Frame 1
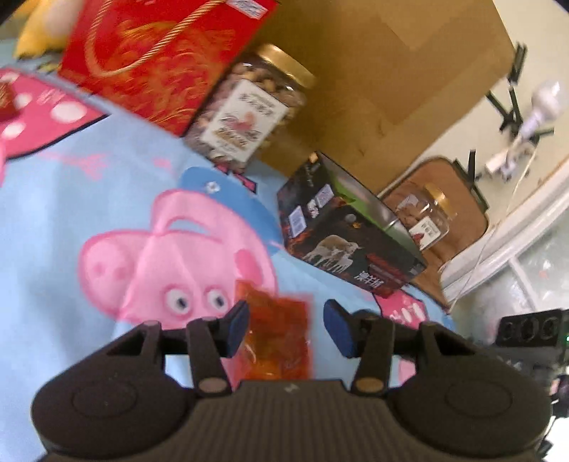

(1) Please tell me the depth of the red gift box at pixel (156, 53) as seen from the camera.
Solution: 19.7 cm
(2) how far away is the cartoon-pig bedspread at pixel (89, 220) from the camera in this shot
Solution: 14.1 cm
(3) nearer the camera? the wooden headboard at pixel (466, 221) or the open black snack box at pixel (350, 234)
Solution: The open black snack box
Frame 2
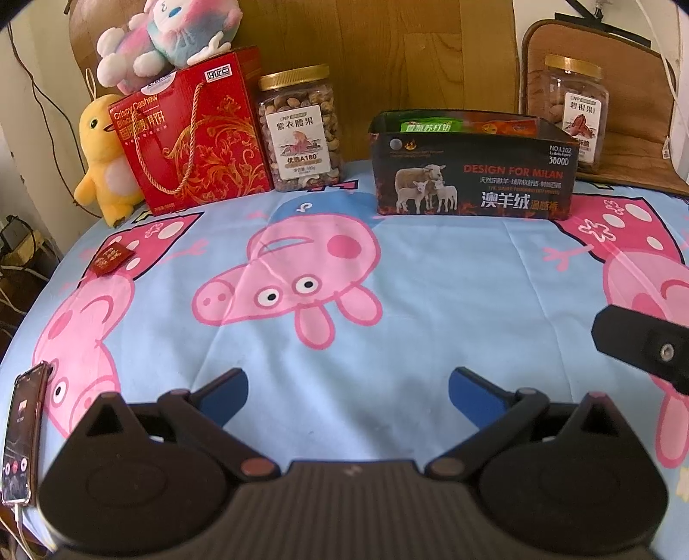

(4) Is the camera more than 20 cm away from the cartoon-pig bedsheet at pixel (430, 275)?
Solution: Yes
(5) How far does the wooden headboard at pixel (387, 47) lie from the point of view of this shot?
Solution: 35.9 cm
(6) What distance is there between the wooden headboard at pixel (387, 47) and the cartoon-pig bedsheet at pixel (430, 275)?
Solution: 36.4 cm
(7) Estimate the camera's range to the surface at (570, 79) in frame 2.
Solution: 27.3 cm
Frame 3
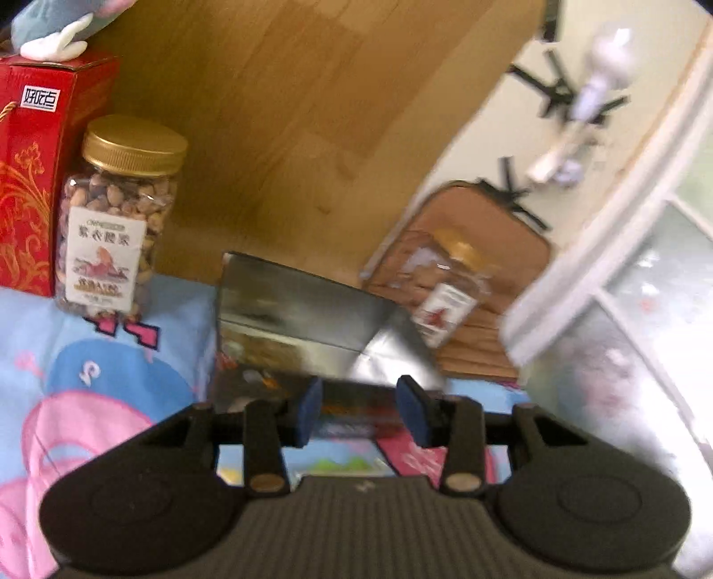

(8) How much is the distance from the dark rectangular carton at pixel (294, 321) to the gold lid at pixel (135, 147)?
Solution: 18.9 cm
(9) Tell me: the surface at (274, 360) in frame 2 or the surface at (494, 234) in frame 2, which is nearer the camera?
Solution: The surface at (274, 360) in frame 2
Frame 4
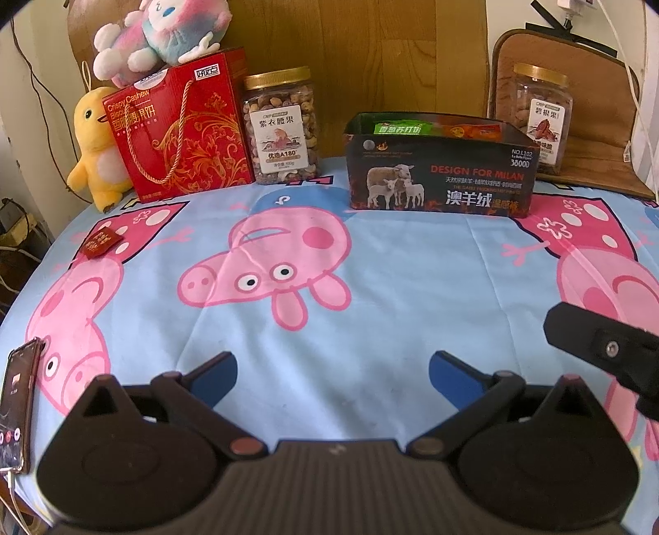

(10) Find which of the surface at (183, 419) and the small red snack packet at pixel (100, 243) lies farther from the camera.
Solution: The small red snack packet at pixel (100, 243)
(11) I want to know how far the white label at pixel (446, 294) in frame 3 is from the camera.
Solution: 40.1 cm
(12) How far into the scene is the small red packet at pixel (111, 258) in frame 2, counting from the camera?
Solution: 32.9 cm
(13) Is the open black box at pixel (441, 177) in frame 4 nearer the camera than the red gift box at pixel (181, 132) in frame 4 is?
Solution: Yes
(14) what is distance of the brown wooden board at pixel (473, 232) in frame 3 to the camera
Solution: 47.3 cm
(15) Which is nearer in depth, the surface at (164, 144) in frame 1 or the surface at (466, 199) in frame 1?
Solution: The surface at (164, 144) in frame 1
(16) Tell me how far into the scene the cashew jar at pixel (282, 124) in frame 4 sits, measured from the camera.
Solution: 33.6 cm
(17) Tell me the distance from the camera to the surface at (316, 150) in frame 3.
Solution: 33.3 cm
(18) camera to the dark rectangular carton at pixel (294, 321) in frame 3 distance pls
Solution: 27.7 cm
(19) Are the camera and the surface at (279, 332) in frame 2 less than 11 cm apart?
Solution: No
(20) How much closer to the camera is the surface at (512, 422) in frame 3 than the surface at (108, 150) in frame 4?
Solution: 26.4 cm
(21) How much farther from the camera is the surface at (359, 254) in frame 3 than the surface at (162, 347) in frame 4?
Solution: 25.2 cm
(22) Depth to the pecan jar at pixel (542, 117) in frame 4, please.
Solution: 31.7 cm
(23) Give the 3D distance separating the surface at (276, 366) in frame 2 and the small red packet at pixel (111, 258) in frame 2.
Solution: 31.0 cm
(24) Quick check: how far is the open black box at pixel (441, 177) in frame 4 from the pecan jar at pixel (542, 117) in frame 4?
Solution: 23.3 cm
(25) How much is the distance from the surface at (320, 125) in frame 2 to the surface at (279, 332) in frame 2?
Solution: 24.7 cm
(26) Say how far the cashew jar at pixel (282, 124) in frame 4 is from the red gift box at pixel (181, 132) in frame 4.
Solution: 14.3 cm
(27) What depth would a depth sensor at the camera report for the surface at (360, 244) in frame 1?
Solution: 28.4 cm
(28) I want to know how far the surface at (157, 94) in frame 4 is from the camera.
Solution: 29.5 cm
